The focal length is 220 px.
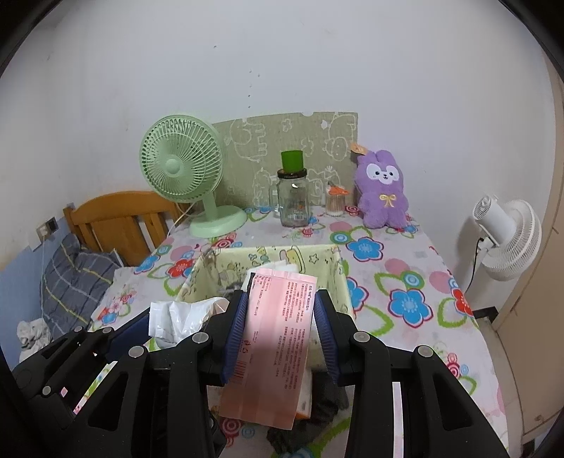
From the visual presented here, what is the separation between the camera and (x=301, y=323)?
0.11 m

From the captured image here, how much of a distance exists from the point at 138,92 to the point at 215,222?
570mm

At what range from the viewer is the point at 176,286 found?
39.0 cm

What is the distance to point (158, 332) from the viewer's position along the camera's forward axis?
111mm

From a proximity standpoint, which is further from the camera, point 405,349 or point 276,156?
point 276,156

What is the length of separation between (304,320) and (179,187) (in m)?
0.44

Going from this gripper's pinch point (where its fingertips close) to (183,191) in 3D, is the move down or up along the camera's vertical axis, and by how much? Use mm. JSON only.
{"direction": "up", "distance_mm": 149}

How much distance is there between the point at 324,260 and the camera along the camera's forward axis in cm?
29.9

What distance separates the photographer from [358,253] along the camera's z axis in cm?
42.7

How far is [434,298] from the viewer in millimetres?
293

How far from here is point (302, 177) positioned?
484 mm

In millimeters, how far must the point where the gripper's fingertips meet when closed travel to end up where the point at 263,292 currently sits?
15

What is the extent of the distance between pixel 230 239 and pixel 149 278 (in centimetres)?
21.9

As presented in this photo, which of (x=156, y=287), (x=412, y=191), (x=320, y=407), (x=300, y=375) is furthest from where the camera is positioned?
(x=412, y=191)

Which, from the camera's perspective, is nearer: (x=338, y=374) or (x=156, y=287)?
(x=338, y=374)

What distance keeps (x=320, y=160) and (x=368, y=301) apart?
423mm

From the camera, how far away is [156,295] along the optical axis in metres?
0.37

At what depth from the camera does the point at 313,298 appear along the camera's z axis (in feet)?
0.39

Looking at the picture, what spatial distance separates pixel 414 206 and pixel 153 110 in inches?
36.24

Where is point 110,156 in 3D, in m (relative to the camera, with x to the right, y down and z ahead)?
(-0.692, -0.346, 0.632)

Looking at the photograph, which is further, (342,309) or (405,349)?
(405,349)

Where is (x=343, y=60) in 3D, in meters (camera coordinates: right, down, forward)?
(0.169, -0.487, 0.413)

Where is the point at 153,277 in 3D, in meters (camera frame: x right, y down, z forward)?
(-0.284, 0.080, 0.421)

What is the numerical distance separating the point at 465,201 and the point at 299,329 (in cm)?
80.3

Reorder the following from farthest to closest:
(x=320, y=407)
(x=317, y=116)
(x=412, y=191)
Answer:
(x=412, y=191) > (x=317, y=116) > (x=320, y=407)

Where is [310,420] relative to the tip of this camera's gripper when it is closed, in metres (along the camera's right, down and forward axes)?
(0.028, 0.141, 0.029)

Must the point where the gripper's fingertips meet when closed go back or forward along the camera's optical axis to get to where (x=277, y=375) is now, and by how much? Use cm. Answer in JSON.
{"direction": "back", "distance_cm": 3.4}
